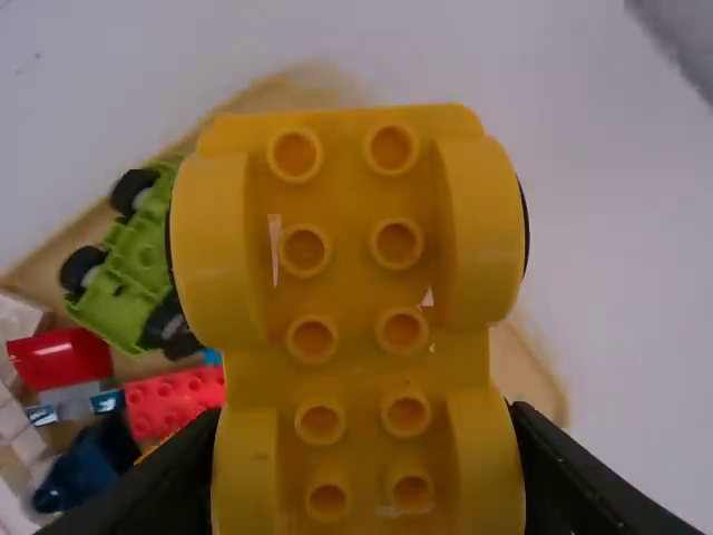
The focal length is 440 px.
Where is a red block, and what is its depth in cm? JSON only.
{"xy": [62, 358], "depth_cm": 22.0}
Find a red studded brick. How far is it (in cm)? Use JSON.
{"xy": [174, 401], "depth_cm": 23.3}
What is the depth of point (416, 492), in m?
0.081
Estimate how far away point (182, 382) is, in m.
0.234
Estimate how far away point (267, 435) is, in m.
0.073
